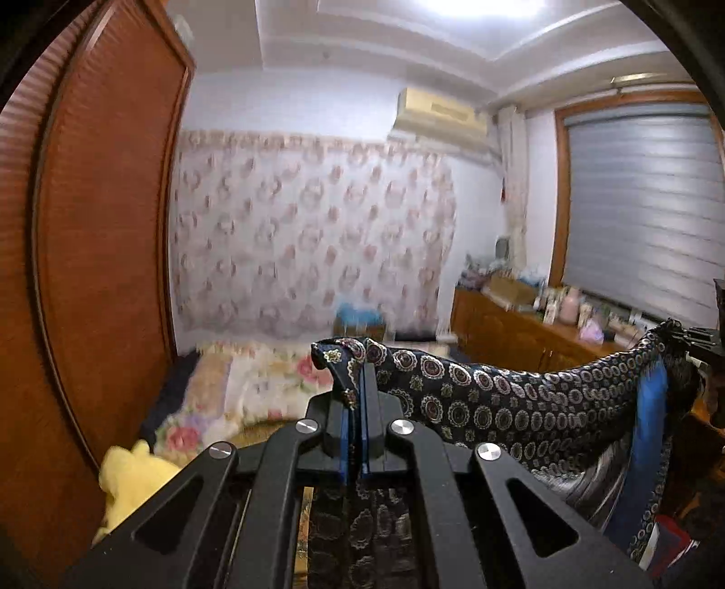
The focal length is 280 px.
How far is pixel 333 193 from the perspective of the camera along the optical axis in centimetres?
195.7

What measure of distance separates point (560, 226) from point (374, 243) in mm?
1468

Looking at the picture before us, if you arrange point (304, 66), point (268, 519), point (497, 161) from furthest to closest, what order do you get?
point (497, 161) > point (304, 66) > point (268, 519)

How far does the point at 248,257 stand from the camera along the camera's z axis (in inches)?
75.69

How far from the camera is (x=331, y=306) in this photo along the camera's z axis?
215.2 cm

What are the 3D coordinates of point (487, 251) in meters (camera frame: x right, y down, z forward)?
(1.194, -0.466, 2.315)

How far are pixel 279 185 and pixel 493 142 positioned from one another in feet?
6.174

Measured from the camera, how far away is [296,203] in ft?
6.286

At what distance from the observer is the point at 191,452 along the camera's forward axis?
0.580 meters

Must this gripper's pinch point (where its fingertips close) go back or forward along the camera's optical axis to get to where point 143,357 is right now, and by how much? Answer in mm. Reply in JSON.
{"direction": "forward", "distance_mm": 676}

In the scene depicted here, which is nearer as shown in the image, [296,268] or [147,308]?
[147,308]

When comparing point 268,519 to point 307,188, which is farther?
point 307,188

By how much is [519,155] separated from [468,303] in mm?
1369

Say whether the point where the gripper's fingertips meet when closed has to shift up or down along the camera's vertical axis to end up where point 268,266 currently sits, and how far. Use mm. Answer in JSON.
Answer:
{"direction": "up", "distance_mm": 304}

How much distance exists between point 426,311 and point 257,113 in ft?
6.918

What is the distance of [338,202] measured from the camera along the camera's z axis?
6.508ft

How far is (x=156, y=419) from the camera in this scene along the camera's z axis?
0.662 metres

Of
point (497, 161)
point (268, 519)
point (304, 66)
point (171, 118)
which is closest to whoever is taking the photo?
point (268, 519)

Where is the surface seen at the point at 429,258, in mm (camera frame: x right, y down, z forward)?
(602, -358, 2204)

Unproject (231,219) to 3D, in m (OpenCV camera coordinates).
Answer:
(-0.895, -0.609, 1.830)

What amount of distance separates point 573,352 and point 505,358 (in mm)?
572

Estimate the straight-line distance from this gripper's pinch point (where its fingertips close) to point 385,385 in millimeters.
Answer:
20

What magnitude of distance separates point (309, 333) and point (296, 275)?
1.515 ft

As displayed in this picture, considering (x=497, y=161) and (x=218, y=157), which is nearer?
(x=218, y=157)

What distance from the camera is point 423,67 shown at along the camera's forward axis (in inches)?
63.91

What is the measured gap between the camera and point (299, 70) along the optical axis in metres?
1.630

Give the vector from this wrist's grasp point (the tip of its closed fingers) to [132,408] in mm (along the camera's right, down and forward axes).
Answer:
(-748, 321, 539)
